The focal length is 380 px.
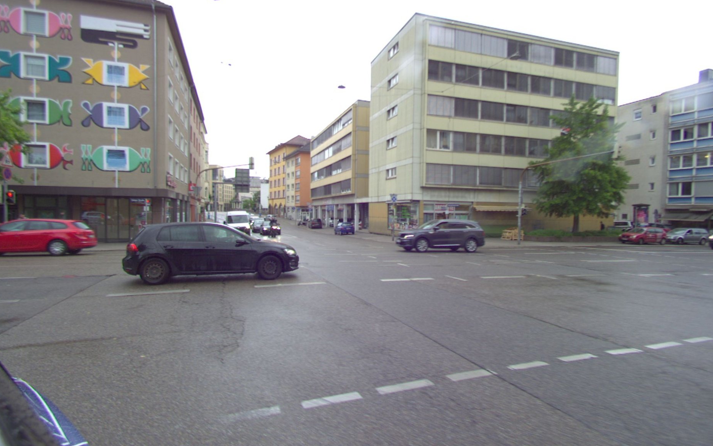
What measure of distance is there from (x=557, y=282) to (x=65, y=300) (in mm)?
11888

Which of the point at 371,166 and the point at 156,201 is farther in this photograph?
the point at 371,166

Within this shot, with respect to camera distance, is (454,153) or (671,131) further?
(671,131)

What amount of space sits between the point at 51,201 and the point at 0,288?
1961cm

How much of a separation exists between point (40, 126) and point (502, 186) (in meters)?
36.6

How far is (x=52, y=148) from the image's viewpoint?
24.7m

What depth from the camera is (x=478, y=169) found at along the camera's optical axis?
117 ft

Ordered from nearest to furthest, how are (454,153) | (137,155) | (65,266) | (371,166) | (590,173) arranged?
(65,266) → (137,155) → (590,173) → (454,153) → (371,166)

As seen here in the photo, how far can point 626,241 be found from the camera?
32245 mm

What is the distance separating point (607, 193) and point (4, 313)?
3594cm

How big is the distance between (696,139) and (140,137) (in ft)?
166

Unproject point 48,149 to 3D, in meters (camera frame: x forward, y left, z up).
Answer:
(24.69, 20.04, 4.65)

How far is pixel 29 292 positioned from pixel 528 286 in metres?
11.7

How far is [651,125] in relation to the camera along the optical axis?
141 feet

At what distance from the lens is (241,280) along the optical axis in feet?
30.6

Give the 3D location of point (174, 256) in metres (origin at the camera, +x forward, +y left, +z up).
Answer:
(8.81, 4.20, -0.75)

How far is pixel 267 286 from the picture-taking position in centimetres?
943

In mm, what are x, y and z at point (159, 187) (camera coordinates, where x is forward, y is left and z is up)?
(26809, 13888, 2443)

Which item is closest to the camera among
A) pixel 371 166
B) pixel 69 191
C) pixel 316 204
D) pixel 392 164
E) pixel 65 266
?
pixel 65 266

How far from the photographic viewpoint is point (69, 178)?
2512 cm

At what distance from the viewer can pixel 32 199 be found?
2405cm

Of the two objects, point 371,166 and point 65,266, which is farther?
point 371,166

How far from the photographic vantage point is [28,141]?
2046cm
